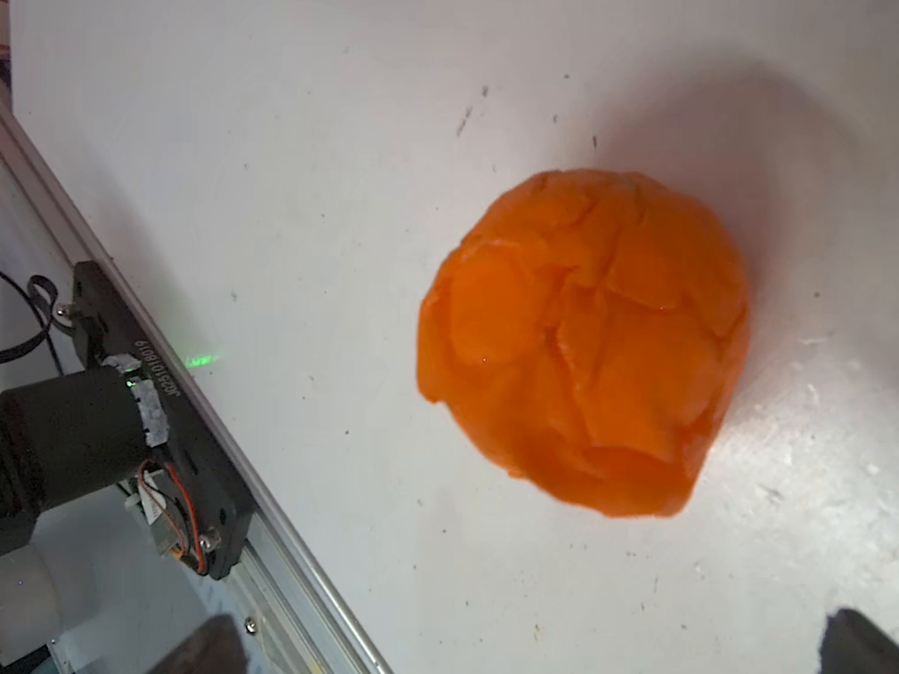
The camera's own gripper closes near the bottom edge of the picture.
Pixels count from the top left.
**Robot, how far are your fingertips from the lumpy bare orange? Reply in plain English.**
The lumpy bare orange lies roughly 52 mm from the fingertips.

